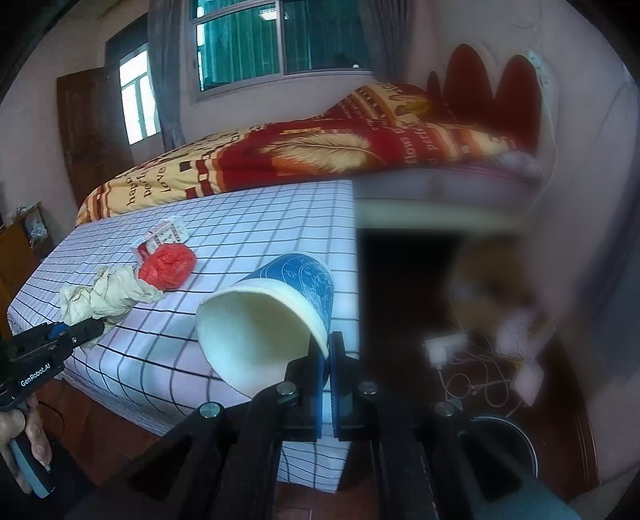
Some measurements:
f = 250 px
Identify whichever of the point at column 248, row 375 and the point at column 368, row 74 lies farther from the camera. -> the point at column 368, row 74
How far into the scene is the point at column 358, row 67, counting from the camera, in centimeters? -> 148.3 cm
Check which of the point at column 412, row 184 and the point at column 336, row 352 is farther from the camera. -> the point at column 412, row 184
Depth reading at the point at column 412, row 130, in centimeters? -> 58.3 cm
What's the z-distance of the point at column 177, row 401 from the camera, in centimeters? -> 18.6 cm
